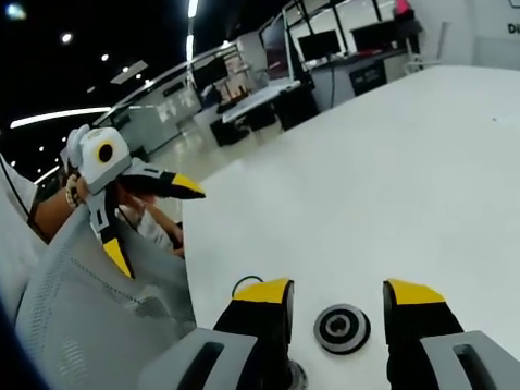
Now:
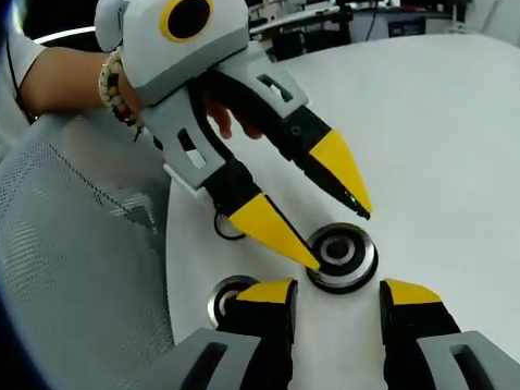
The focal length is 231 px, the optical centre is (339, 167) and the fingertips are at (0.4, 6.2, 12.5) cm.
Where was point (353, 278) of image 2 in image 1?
[353, 343]
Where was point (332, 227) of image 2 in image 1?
[331, 309]
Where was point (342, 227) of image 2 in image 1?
[339, 308]
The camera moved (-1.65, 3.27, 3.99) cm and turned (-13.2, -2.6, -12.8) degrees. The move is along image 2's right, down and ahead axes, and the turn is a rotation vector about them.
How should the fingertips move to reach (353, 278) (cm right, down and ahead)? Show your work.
Match in image 1: (353, 343)
Lens distortion: too large to triangulate
Depth ≈ 11.2 cm
Right of the camera ≈ 0.8 cm
Down from the camera ≈ 5.9 cm
Offset = (right, down, depth) − fingertips = (0.8, 5.9, 11.2) − (0.4, 6.2, 12.5) = (0.4, -0.3, -1.3) cm
Would closing now pinch that exact spot? yes
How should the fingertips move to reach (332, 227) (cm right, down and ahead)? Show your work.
Match in image 1: (331, 309)
Lens distortion: too large to triangulate
Depth ≈ 13.6 cm
Right of the camera = (x − centre x) × depth / focal length = (332 − 339) × 13.6 / 231 = -0.4 cm
Down from the camera = (y − centre y) × depth / focal length = (227 − 167) × 13.6 / 231 = 3.5 cm
Offset = (right, down, depth) − fingertips = (-0.4, 3.5, 13.6) − (0.4, 6.2, 12.5) = (-0.8, -2.7, 1.1) cm
Would closing now pinch that exact spot? no
